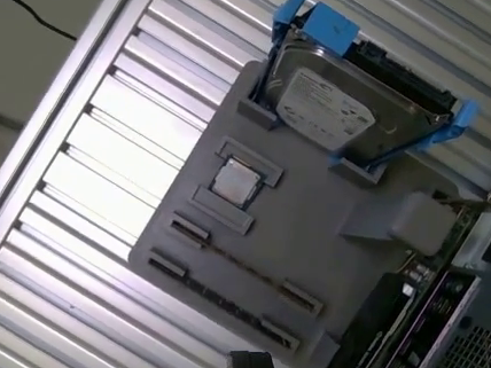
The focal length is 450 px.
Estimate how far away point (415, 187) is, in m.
0.39
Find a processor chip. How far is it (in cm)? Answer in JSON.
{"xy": [235, 184], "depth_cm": 37.9}
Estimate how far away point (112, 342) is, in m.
0.40
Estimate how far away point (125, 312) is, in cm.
39.5
